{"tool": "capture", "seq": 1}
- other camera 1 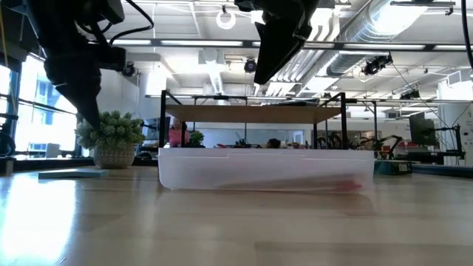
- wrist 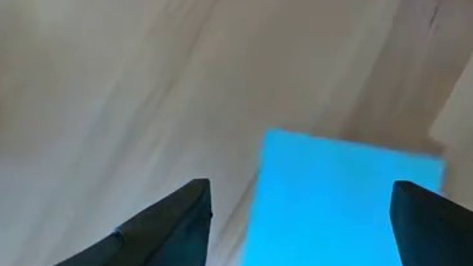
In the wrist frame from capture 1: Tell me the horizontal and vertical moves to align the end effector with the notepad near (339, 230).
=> 1.7cm to the right, 4.0cm down.
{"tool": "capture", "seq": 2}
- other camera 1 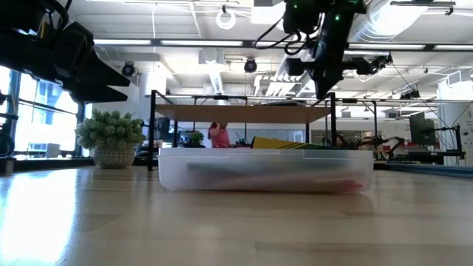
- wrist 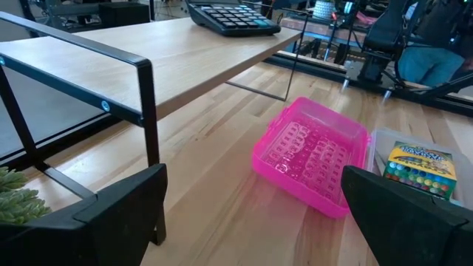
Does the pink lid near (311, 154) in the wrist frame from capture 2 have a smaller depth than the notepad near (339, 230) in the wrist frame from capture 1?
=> No.
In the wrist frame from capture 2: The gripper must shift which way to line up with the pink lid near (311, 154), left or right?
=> Right.
